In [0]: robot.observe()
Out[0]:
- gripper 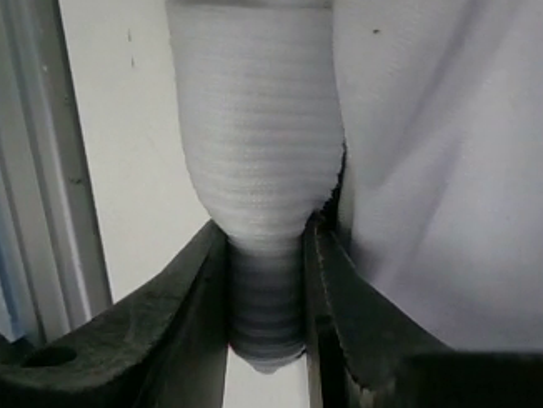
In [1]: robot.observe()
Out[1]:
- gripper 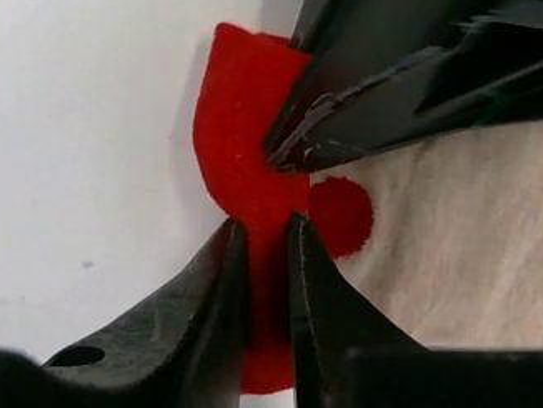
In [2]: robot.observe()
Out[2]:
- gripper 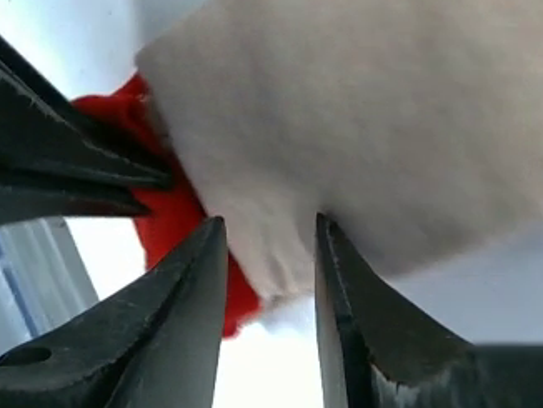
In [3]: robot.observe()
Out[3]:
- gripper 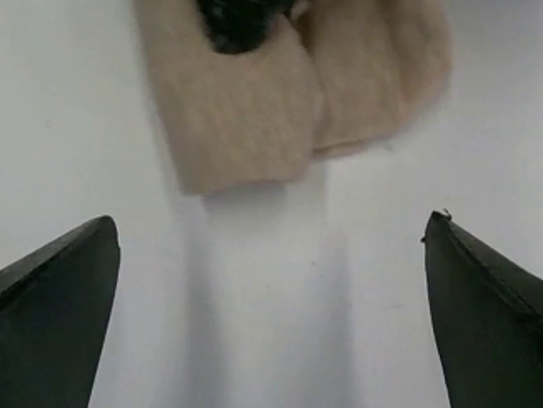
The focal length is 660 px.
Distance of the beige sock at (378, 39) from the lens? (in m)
0.192 m or so.
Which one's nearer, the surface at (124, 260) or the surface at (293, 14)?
It's the surface at (293, 14).
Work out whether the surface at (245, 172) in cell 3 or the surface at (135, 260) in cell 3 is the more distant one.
I'd go with the surface at (135, 260) in cell 3.
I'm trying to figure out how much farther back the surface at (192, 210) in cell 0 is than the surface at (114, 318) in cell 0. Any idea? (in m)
It's 0.104 m farther away.
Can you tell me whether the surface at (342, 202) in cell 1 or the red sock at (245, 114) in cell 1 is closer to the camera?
The red sock at (245, 114) in cell 1.
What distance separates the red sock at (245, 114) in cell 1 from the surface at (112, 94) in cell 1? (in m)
I get 0.045 m.
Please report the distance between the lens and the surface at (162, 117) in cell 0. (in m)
Roughly 0.188 m from the viewpoint.
